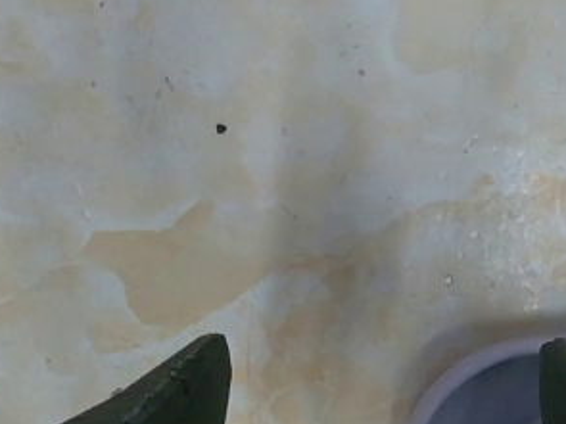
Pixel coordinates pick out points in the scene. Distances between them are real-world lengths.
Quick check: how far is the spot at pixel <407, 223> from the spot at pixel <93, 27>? 8.7 centimetres
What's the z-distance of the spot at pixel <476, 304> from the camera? 19.2 centimetres
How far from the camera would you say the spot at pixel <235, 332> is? 18.9 centimetres
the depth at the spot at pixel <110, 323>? 18.7 centimetres
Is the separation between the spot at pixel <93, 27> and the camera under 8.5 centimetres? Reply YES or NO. NO
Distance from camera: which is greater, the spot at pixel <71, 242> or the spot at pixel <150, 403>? the spot at pixel <71, 242>
